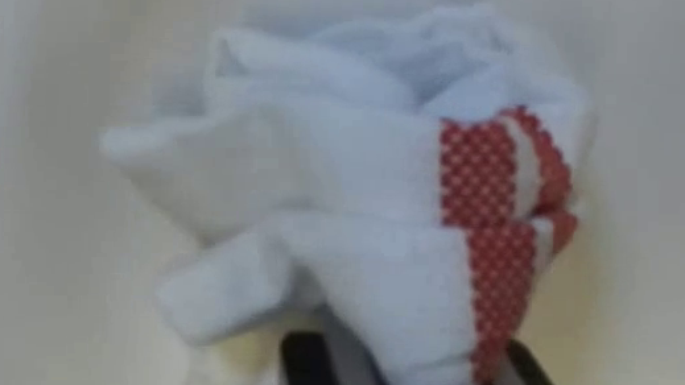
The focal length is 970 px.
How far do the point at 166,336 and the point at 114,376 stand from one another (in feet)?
0.055

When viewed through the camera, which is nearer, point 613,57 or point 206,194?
point 206,194

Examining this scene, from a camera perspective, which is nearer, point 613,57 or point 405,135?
point 405,135

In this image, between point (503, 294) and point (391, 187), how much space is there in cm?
2.3

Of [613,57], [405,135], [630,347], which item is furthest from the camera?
[630,347]

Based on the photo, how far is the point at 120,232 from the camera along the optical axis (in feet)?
0.685

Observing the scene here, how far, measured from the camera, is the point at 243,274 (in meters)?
0.158

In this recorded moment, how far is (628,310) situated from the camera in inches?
9.98

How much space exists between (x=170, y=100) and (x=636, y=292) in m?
0.128

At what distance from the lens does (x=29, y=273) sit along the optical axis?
20.8cm

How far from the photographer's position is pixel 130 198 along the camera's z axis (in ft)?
0.675

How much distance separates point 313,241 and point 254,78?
30 mm

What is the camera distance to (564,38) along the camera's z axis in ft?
0.701

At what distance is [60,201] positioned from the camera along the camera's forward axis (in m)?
0.202

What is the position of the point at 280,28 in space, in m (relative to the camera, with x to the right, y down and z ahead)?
(-0.013, -0.033, 0.197)

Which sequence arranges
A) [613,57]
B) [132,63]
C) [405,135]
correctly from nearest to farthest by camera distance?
[405,135], [132,63], [613,57]

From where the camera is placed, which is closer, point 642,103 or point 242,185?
point 242,185

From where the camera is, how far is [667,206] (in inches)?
9.48

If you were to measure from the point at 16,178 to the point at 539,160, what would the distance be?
0.355 feet

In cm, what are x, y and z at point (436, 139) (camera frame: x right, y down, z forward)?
(1.3, -0.8, 14.5)

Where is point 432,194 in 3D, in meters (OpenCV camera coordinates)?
(0.013, 0.000, 0.146)

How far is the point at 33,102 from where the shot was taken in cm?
19.1

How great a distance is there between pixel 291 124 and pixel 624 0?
0.313 ft
